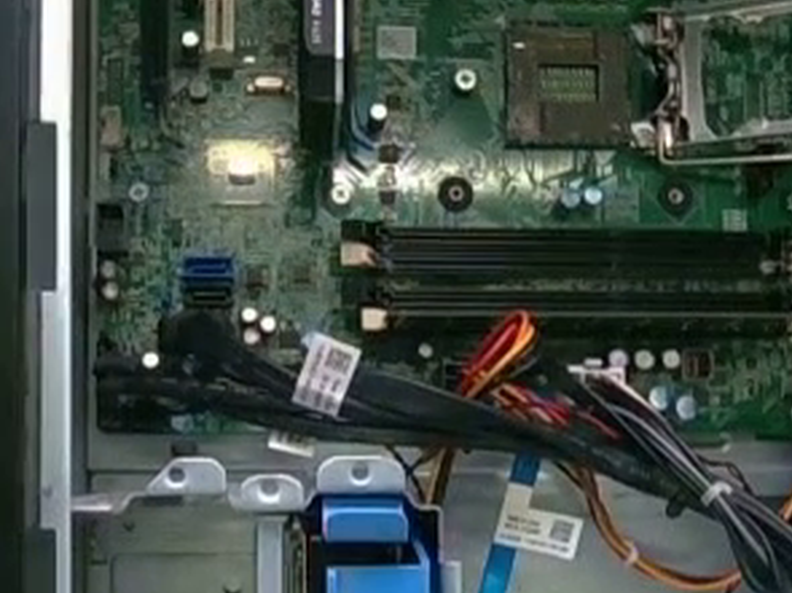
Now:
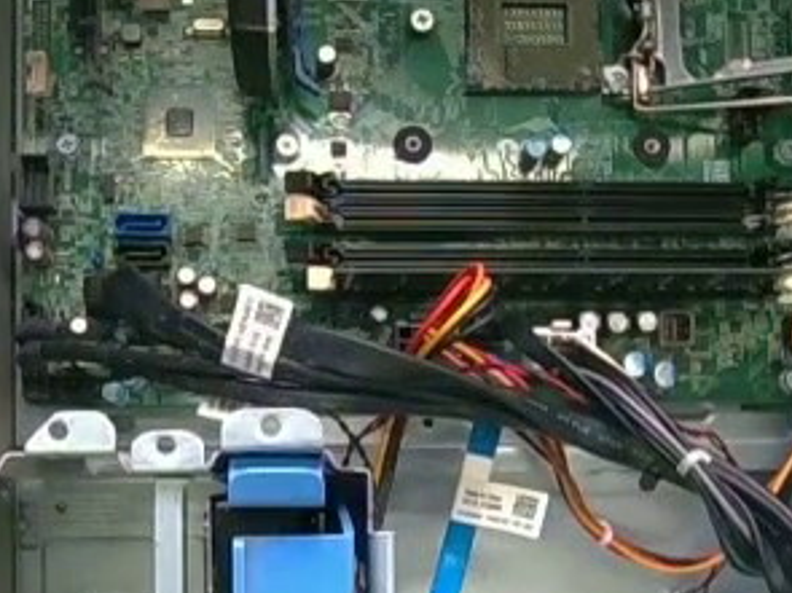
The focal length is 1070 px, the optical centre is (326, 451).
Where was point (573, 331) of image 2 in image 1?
[604, 369]
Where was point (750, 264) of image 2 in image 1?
[766, 308]
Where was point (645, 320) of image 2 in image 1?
[669, 358]
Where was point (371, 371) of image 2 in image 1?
[426, 410]
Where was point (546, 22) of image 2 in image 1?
[579, 81]
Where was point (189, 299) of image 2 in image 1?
[251, 336]
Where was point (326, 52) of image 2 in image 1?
[378, 109]
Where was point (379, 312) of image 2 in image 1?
[426, 349]
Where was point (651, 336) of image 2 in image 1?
[674, 372]
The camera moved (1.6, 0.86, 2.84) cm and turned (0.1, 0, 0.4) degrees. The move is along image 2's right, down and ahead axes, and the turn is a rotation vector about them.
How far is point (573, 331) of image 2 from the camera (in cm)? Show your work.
Same point in image 1: (604, 369)
Lens distortion: small
With the camera's turn undone = (604, 369) rotated by (-0.1, 0, -0.4) degrees = (603, 369)
Parallax in y = 369 - 331 = 38 px
Pixels from centre = 369 - 451 = -82 px
Depth = (focal length × move down - pixels from centre × move ahead) / parallax = (1070 × 0.86 - (-82) × 2.84) / 38 = (920.2 - (-232.88)) / 38 = 1153.08 / 38 = 30.3 cm
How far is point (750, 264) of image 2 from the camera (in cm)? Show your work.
Same point in image 1: (766, 308)
Lens distortion: small
With the camera's turn undone = (766, 308) rotated by (-0.1, 0, -0.4) degrees = (765, 307)
Parallax in y = 307 - 264 = 43 px
Pixels from centre = 307 - 451 = -144 px
Depth = (focal length × move down - pixels from centre × move ahead) / parallax = (1070 × 0.86 - (-144) × 2.84) / 43 = (920.2 - (-408.96)) / 43 = 1329.16 / 43 = 30.9 cm
